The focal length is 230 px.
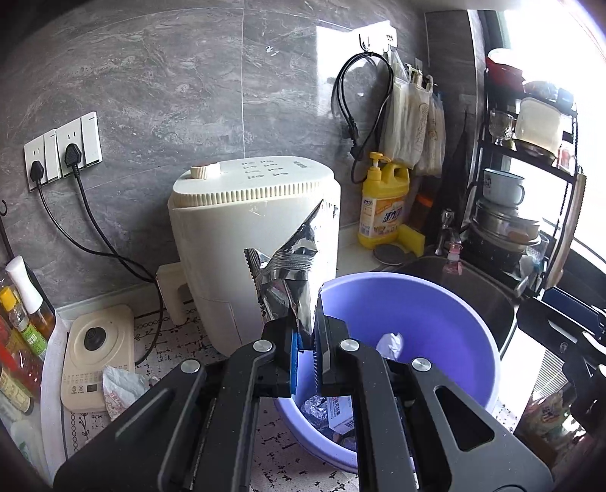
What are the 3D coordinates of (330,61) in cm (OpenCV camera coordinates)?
(6.0, -38.5, 38.2)

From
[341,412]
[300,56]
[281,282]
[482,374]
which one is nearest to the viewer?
[281,282]

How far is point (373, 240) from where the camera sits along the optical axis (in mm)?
567

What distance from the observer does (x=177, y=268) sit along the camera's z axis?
0.304 meters

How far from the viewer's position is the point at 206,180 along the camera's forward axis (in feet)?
0.769

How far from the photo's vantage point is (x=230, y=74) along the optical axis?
0.311m

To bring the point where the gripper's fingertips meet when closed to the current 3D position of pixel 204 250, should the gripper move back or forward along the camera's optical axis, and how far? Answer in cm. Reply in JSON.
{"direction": "forward", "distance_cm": 8.0}

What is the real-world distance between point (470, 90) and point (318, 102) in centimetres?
48.1

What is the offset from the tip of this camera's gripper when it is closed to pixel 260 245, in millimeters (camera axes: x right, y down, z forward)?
(-39, -33, 86)

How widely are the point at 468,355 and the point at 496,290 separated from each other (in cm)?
42.1

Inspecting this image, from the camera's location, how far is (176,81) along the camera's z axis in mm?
270

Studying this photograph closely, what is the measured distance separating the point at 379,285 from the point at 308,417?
172 millimetres

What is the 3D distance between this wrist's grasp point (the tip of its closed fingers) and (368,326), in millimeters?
160

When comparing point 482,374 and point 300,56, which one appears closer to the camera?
point 482,374

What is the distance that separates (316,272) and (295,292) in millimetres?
13

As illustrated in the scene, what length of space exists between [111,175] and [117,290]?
0.228 metres

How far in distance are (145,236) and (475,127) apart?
845 mm

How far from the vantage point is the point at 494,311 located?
423 mm

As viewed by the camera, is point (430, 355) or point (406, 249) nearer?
point (430, 355)

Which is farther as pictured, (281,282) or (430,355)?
(430,355)

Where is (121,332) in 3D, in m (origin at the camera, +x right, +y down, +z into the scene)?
(-0.319, 0.158, 0.295)

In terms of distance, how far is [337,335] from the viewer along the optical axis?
0.086m

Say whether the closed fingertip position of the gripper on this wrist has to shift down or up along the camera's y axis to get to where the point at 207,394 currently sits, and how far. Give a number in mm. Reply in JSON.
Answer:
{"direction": "down", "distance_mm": 18}

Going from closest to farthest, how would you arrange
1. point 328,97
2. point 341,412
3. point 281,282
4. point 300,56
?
point 281,282 → point 341,412 → point 300,56 → point 328,97

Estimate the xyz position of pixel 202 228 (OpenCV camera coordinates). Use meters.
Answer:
(-0.091, -0.013, 0.199)

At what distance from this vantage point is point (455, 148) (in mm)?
526

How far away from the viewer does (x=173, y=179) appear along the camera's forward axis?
0.345 metres
